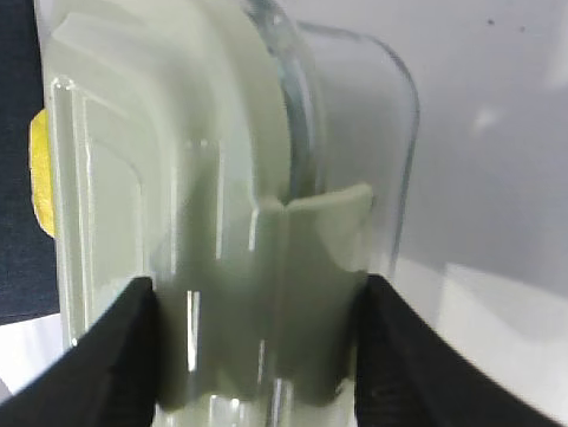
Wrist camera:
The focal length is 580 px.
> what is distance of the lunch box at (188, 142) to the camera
3.4 in
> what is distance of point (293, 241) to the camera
3.3 in
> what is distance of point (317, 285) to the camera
3.6 in
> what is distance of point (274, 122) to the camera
3.3 in
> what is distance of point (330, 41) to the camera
5.9 in
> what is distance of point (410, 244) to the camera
5.7 in
